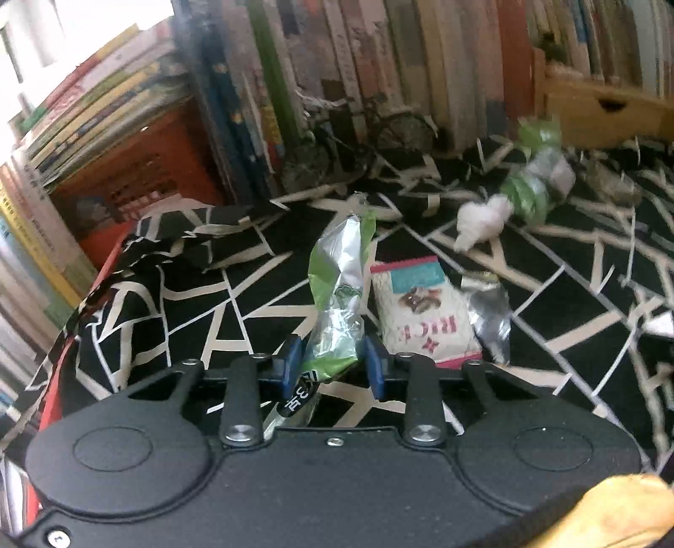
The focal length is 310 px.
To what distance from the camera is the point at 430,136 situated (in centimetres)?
30.6

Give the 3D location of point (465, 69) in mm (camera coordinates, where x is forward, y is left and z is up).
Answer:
(278, -144, 219)

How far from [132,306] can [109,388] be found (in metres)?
0.073

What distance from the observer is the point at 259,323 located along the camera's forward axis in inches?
8.99

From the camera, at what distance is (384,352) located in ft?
0.380

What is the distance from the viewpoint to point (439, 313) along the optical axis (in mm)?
185

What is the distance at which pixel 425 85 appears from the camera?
300 millimetres

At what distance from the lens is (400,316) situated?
0.195 m

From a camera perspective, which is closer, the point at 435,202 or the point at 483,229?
the point at 483,229

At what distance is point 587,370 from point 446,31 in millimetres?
334

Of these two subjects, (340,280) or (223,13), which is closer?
(340,280)

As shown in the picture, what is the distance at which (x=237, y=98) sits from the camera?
0.264m

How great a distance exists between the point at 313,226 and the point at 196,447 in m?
0.231

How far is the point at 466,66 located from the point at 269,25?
0.694 feet

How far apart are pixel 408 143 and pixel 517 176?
12.2 cm

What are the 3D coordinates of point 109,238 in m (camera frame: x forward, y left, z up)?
(0.325, 0.286, 0.036)

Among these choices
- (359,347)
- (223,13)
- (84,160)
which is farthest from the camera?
(84,160)

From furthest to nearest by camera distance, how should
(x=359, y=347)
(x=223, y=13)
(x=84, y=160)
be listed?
(x=84, y=160), (x=223, y=13), (x=359, y=347)

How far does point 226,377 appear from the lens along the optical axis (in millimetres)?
88

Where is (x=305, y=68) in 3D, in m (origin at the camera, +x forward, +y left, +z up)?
(0.271, 0.030, 0.199)

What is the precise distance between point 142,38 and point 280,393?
0.328 m

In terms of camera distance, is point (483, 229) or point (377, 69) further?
point (377, 69)

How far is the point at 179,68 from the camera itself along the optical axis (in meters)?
0.227
